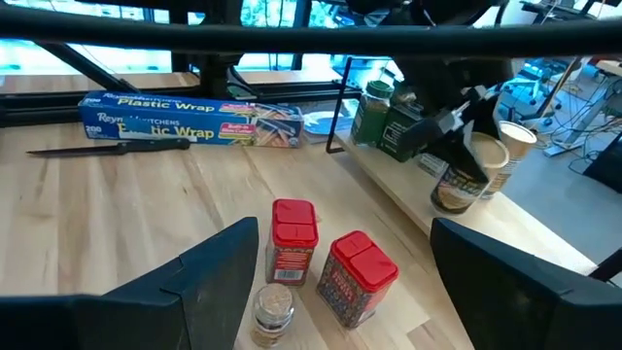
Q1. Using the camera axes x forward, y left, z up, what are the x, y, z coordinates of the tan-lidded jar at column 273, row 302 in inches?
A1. (11.2, 1.5, -4.5)

